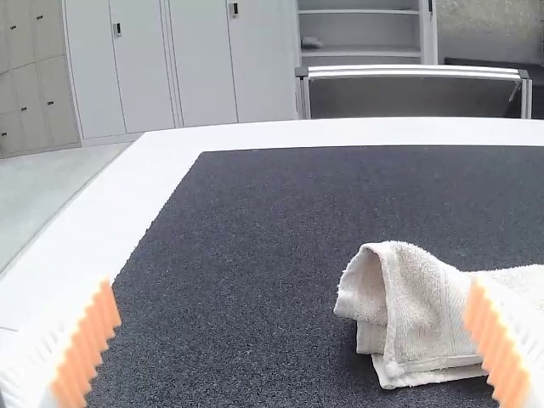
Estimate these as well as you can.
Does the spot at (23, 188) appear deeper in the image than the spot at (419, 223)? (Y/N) Y
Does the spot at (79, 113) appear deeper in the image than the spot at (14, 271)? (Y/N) Y
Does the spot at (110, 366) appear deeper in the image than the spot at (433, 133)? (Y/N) N
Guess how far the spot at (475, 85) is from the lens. 1.385 meters
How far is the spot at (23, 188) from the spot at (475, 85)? 3.430 meters
